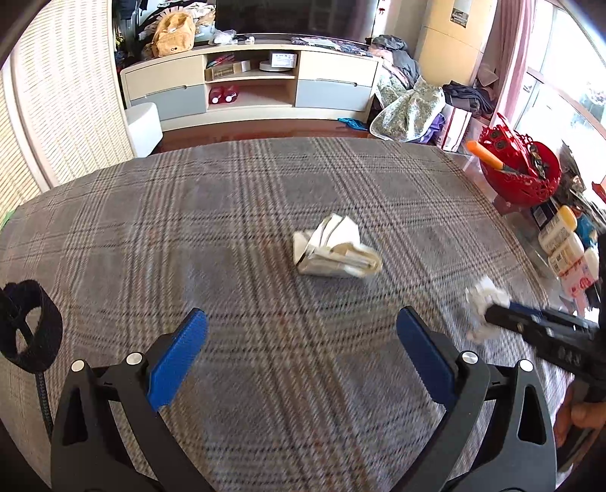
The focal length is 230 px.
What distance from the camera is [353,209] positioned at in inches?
9.96

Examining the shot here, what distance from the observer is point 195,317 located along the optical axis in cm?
9.6

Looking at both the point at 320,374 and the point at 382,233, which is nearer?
the point at 320,374

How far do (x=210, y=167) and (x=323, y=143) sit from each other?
173 mm

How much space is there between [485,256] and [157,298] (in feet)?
1.21

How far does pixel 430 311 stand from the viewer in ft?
0.61

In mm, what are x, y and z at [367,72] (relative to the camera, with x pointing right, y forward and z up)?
(369, 1045, 996)

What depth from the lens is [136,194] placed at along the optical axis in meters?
0.23

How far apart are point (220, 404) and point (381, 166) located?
0.34 metres

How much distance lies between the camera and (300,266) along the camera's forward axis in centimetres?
19.2

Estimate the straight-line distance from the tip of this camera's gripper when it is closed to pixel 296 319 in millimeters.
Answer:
49

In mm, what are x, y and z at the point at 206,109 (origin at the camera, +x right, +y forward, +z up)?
(-541, 1066, 751)

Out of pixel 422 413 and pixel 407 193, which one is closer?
pixel 422 413

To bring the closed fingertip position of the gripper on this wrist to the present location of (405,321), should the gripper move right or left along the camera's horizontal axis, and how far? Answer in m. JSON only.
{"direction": "right", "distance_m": 0.048}

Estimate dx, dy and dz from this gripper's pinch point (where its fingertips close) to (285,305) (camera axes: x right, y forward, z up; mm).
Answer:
(-14, 48, -13)

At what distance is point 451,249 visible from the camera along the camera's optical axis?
0.771ft

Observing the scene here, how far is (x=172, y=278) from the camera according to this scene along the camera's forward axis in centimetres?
17.9

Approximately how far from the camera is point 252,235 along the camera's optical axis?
0.709 ft

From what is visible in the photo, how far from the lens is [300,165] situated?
293mm

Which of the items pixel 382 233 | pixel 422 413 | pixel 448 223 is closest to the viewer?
pixel 422 413

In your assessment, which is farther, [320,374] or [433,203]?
[433,203]

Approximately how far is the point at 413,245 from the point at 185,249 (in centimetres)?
23.1

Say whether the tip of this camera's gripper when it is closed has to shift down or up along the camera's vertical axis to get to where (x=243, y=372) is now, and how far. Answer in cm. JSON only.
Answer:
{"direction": "down", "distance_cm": 5.6}

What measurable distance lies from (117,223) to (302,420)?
270 mm

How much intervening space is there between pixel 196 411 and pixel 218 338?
61 millimetres

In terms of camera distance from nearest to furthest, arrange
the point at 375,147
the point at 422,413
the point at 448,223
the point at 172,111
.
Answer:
the point at 422,413 → the point at 448,223 → the point at 375,147 → the point at 172,111

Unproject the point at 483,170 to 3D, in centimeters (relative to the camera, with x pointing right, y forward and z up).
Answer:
(37.2, 35.7, 15.2)
